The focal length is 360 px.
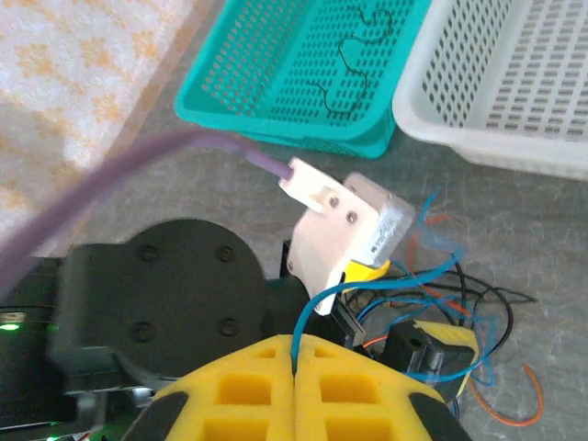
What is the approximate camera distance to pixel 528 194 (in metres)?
0.302

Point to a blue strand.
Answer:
(294, 343)

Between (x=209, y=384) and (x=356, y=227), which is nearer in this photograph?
(x=209, y=384)

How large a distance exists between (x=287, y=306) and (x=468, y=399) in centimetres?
17.6

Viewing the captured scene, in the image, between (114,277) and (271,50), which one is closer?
(114,277)

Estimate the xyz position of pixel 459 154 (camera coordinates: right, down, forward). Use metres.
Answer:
(0.155, -0.060, 0.342)

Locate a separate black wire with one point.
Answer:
[344, 61]

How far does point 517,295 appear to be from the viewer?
28.0cm

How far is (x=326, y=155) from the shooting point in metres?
0.417

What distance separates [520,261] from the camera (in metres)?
0.287

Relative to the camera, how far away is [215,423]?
58mm

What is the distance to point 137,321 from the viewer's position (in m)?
0.113

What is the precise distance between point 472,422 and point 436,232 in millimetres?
152

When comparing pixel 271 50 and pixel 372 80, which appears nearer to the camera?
pixel 372 80

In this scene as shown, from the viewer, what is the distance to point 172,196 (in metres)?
0.524

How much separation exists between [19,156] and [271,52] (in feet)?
1.454

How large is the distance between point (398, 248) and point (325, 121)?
7.15 inches

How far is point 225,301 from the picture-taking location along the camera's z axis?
4.93 inches

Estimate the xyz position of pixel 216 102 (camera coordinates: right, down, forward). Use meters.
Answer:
(-0.100, -0.142, 0.441)
